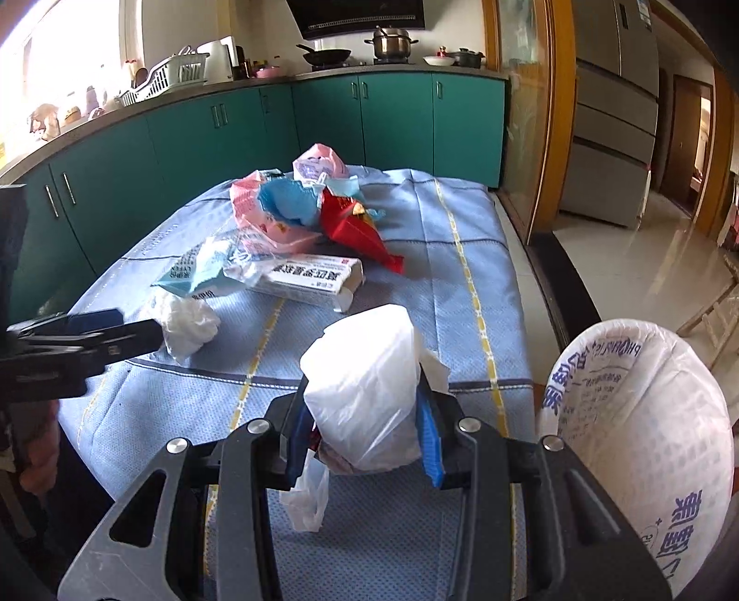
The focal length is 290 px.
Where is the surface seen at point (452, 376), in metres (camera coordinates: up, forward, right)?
(-0.047, 0.167, 0.051)

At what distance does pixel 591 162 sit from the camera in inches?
44.00

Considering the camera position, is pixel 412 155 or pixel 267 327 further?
pixel 412 155

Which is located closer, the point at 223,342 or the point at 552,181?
the point at 223,342

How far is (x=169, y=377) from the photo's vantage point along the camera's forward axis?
172 mm

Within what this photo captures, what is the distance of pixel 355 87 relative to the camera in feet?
4.292

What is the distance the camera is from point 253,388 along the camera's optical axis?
0.166 metres

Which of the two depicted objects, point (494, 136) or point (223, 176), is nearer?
point (223, 176)

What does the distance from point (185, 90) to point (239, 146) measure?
423 mm

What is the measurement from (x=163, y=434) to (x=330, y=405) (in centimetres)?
14.3

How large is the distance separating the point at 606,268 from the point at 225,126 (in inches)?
72.07

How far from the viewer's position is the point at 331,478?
0.409ft

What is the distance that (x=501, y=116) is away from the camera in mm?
1265

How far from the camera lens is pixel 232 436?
67 mm

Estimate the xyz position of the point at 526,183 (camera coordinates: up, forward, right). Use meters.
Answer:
(0.554, 1.130, 0.746)

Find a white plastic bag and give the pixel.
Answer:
(365, 394)

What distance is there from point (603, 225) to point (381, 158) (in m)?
1.505

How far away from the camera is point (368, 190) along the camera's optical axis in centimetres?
39.2
